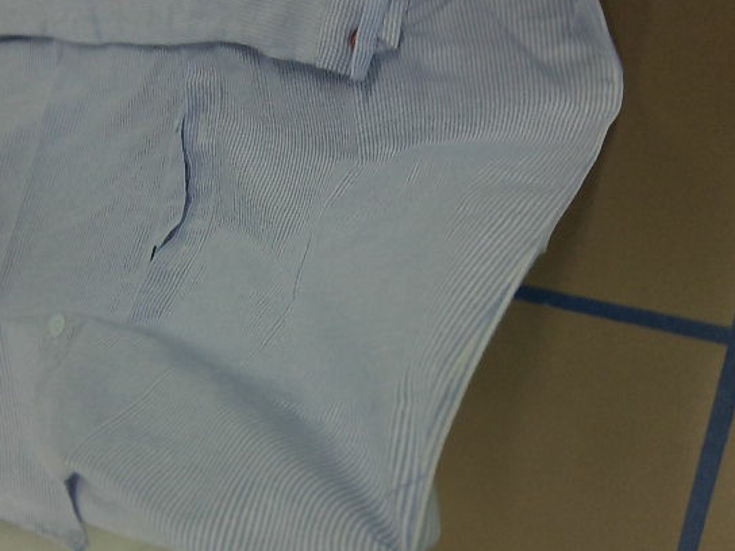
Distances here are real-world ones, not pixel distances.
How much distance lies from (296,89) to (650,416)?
0.270 m

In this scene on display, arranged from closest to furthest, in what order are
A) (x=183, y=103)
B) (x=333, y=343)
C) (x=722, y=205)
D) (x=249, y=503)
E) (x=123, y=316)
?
1. (x=249, y=503)
2. (x=333, y=343)
3. (x=722, y=205)
4. (x=123, y=316)
5. (x=183, y=103)

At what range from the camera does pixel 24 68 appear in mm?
443

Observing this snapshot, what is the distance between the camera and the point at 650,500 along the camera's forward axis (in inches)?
14.65

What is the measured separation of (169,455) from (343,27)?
0.752 feet

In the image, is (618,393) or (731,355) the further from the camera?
(618,393)

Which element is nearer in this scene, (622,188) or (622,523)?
(622,188)

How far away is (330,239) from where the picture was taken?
31.5 centimetres

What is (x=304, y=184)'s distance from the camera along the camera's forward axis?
34.2cm

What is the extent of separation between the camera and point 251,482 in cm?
21.7

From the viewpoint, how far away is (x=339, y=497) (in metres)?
0.198

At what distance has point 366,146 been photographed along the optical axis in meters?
0.335

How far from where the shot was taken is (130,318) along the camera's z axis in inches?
13.32

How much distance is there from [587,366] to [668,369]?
4.2 centimetres

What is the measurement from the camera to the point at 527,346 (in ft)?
1.229

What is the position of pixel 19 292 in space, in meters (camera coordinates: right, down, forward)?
(-0.230, 0.011, 0.407)

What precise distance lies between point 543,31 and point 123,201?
0.882ft

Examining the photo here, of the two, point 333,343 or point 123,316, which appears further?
point 123,316

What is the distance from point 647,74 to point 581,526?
279mm

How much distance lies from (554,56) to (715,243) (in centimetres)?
11.7

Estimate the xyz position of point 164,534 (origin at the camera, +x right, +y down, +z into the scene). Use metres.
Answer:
(-0.071, 0.091, 0.219)

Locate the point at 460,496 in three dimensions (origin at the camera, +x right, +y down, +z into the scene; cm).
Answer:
(6.6, 15.9, 45.5)

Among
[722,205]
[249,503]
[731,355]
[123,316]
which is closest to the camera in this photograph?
[249,503]
